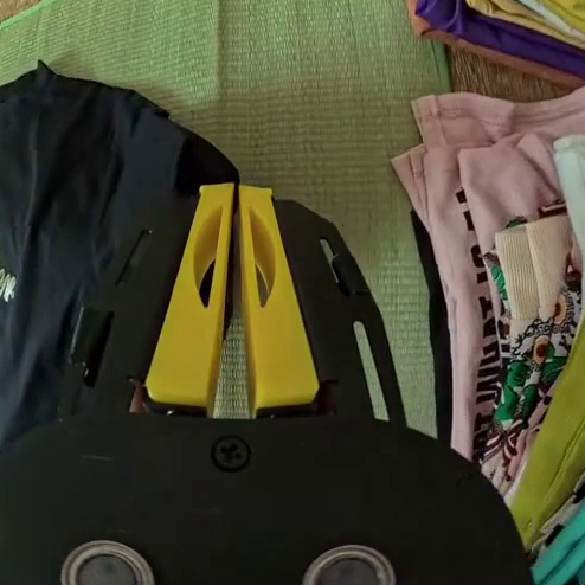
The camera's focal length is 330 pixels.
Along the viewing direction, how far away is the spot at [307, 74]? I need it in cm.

27.8

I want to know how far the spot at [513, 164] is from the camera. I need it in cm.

23.2

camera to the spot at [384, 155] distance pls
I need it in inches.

11.2

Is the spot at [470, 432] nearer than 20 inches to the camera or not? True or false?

True.

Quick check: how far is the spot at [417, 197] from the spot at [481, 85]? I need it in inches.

5.5

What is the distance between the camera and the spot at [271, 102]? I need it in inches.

11.4

